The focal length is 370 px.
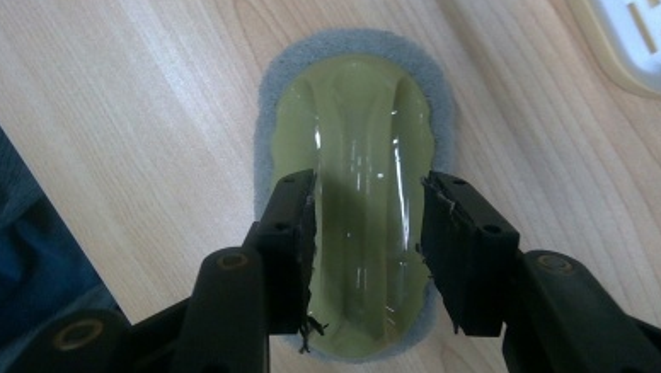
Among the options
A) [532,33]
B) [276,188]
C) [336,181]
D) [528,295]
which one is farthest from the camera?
[532,33]

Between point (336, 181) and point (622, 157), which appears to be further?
point (622, 157)

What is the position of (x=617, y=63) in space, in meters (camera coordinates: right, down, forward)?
(0.119, -0.051, 0.152)

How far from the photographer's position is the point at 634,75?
0.150 meters

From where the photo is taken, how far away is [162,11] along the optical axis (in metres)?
0.164

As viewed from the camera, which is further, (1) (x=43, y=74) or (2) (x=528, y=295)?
(1) (x=43, y=74)

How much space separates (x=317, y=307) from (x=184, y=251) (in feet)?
0.254

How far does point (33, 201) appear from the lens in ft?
0.698

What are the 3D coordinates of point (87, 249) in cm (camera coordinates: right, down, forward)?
(-11.7, 3.0, 17.9)

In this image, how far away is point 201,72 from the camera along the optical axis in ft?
0.546

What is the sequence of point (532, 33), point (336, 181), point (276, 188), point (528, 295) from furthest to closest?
point (532, 33)
point (336, 181)
point (276, 188)
point (528, 295)

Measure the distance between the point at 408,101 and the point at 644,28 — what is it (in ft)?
0.344

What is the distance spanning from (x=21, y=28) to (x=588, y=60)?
0.254 m

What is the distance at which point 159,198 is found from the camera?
17.4 cm

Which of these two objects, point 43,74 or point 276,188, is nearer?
point 276,188

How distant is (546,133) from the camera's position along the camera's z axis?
166mm

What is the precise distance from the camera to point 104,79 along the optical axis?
168 mm

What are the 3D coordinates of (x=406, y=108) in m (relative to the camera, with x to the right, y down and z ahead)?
(0.027, -0.028, 0.132)

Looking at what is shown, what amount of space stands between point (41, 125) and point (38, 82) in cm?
1.9

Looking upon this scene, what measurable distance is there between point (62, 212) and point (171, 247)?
0.055 metres

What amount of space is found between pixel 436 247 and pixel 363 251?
1.73 inches

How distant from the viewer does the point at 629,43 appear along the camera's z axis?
145 mm

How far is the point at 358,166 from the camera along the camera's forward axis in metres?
0.129
